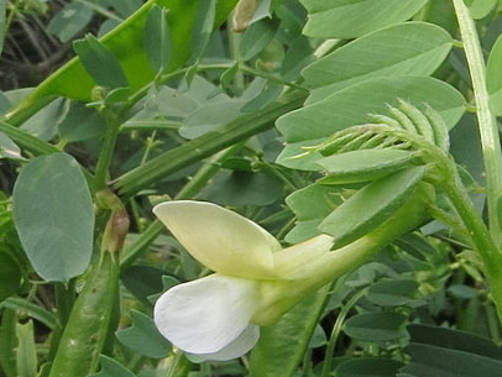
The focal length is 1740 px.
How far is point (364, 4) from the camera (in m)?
0.18
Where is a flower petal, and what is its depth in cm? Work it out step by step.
Position in the image: (219, 236)
Edge pixels: (153, 205), (272, 265)
Size in pixels = √((272 - 153)² + (265 - 205)²) = 133 px
Actual size ≈ 1.2 cm
Distance from the camera = focal length × actual size / size in pixels = 1740 × 1.2 / 133 = 15.7 cm
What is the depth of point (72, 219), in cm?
18.9
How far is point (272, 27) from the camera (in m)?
0.22
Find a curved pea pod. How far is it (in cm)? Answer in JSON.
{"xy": [76, 361], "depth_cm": 20.2}
